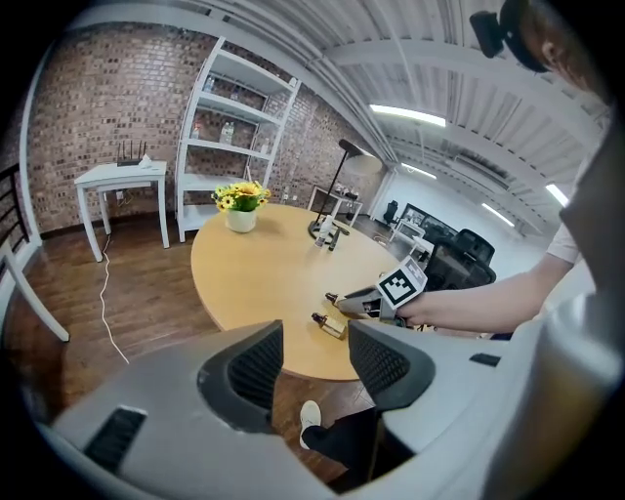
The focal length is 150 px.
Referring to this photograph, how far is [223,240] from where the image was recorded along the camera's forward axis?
435 mm

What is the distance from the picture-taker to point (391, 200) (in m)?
5.39

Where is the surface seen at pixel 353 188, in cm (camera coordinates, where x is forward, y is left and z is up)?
(442.0, -118.0, 179.2)

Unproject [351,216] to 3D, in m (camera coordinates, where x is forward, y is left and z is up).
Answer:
(4.120, -1.015, 0.839)

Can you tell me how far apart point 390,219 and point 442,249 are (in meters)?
4.97

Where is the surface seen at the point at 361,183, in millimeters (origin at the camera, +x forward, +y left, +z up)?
(4614, -1547, 2098)

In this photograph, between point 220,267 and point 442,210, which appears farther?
point 442,210

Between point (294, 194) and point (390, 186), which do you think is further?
point (390, 186)

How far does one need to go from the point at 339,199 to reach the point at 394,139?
3.02 m

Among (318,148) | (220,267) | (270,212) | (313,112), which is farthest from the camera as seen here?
(318,148)

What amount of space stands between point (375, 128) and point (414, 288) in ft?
13.78

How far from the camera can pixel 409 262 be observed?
25.7 centimetres

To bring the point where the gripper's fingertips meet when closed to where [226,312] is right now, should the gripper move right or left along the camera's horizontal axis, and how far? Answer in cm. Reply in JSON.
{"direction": "left", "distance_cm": 18.7}

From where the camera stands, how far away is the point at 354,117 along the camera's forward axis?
274.1 cm

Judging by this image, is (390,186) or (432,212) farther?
(390,186)

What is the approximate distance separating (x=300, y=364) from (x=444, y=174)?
651.8 cm

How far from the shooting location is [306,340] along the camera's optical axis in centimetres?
26.7

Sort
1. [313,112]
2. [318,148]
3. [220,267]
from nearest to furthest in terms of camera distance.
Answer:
[220,267]
[313,112]
[318,148]

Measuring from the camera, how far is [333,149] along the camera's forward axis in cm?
297.0

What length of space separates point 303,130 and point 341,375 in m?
3.06

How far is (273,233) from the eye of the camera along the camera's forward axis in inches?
23.18

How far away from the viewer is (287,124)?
1.98m

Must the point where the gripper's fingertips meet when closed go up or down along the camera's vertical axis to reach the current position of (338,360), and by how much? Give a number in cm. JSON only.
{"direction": "down", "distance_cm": 17.6}

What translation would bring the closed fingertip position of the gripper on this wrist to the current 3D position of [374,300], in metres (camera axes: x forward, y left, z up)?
(0.173, -0.114, -0.060)

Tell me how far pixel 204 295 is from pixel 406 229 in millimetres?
5821

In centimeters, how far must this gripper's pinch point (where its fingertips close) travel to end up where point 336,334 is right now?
23.3

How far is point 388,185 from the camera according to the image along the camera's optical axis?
5.33m
